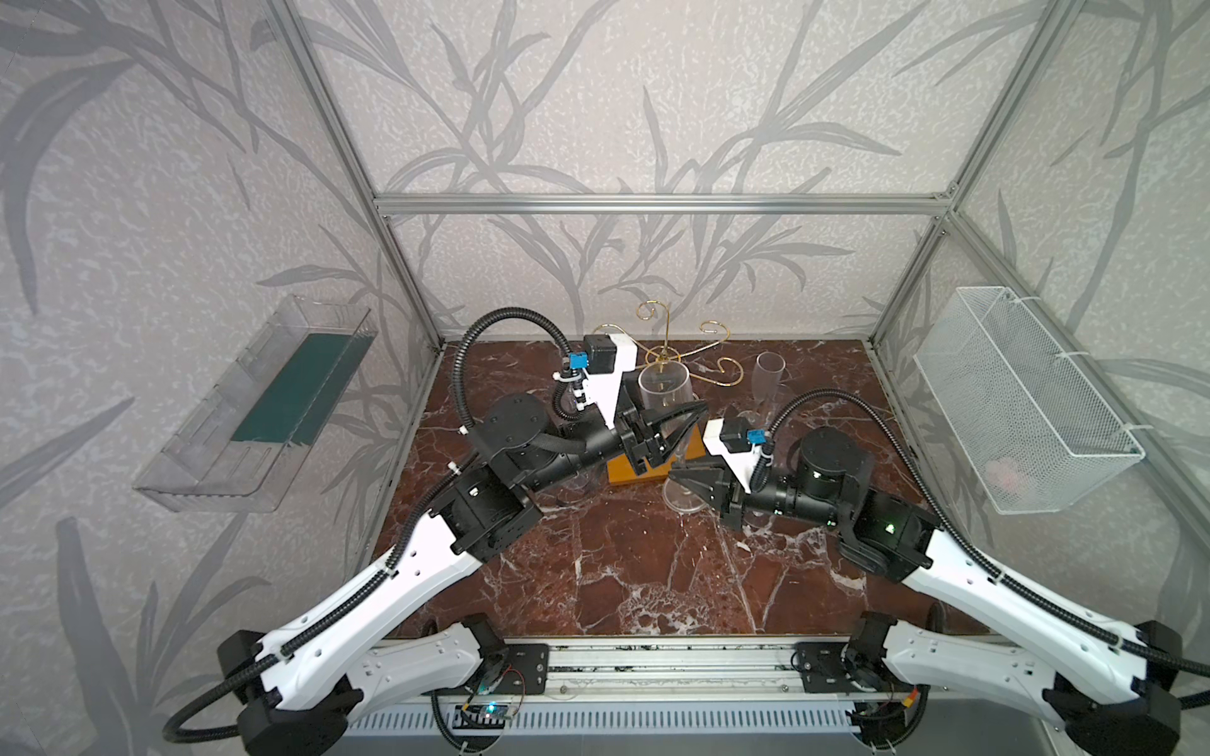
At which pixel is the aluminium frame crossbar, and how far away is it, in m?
(890, 203), 0.955 m
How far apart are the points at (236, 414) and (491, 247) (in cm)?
59.1
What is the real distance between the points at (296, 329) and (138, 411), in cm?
27.9
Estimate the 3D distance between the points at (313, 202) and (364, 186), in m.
0.12
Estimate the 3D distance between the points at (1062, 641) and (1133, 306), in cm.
50.7
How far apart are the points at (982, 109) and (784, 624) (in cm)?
99.1
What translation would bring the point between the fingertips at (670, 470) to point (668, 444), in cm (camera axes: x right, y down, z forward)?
-1.1, -4.9, -11.2
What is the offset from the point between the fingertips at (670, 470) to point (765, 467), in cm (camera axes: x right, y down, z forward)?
9.7, -2.2, -9.3
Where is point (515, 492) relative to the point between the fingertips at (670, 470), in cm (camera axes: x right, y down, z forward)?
-16.2, -0.8, -15.4
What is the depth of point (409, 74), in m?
0.80
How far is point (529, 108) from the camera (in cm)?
85.0
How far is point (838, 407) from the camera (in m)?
1.11
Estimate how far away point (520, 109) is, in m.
0.85
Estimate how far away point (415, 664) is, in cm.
54.6
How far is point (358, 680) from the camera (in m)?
0.48
